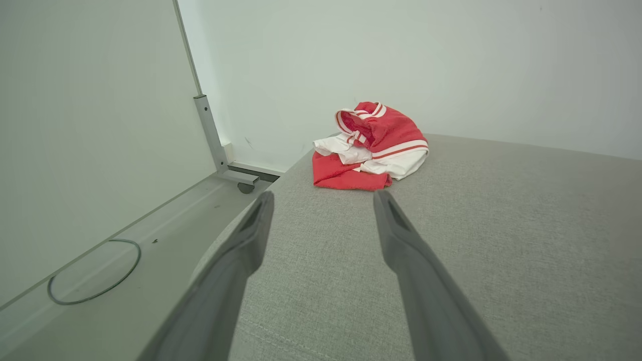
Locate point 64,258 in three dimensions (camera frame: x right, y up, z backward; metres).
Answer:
(-0.672, -0.180, -0.607)

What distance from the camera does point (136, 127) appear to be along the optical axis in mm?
710

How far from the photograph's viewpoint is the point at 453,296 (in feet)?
0.202

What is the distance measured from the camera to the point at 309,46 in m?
0.719

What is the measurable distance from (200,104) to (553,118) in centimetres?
104.4

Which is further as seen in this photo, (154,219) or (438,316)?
(154,219)

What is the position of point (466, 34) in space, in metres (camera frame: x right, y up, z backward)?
(0.341, 0.364, -0.553)

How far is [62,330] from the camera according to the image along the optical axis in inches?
22.30

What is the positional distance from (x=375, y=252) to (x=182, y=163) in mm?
843

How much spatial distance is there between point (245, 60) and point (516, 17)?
761 mm

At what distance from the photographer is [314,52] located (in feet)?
2.361

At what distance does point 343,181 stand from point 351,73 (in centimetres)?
47.5

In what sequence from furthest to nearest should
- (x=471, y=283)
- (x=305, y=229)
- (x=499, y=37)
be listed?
(x=499, y=37), (x=305, y=229), (x=471, y=283)

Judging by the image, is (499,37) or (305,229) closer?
(305,229)

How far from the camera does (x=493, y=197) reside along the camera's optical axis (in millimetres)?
308

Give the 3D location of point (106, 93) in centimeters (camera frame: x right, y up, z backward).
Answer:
(-56.8, 25.8, -62.2)

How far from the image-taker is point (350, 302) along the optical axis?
0.740 feet

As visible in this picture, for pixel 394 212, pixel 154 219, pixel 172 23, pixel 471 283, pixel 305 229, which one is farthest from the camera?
pixel 154 219

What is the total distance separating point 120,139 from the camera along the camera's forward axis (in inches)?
26.67

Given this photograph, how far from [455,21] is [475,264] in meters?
0.585

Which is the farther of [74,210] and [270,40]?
[270,40]

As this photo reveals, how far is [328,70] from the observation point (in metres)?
0.728

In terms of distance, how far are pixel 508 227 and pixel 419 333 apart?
0.272 metres
